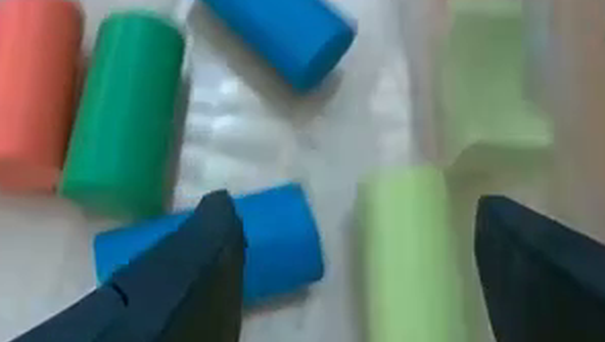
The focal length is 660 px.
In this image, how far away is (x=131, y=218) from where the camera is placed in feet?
0.69

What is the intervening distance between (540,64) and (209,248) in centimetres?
21.2

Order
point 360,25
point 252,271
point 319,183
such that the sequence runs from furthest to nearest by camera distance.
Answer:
point 360,25, point 319,183, point 252,271

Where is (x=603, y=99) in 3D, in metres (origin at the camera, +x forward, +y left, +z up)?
(0.257, -0.118, 0.028)

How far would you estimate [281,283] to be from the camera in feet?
0.64

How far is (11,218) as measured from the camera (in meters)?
0.22

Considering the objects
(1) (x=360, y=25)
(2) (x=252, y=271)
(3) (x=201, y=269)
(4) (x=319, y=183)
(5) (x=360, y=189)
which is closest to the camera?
(3) (x=201, y=269)

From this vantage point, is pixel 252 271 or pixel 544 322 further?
pixel 252 271

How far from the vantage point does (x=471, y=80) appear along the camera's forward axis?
0.24m

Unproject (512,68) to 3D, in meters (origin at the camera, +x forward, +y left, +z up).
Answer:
(0.243, -0.077, 0.038)

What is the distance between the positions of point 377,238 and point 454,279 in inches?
1.00

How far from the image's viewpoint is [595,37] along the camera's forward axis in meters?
0.27

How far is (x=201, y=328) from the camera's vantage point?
77 mm

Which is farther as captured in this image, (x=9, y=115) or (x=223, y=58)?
(x=223, y=58)

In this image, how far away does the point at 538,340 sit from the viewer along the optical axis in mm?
86

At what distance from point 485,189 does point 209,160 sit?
9.8 cm

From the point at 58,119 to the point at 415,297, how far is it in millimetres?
119

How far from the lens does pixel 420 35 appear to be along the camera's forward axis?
0.852 ft

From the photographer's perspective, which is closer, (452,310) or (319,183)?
(452,310)

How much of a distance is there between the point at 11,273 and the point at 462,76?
0.17m

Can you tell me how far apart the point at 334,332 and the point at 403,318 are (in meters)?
0.03

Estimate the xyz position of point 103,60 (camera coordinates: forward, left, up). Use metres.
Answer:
(0.206, 0.063, 0.035)

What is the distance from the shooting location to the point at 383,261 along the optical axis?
196mm
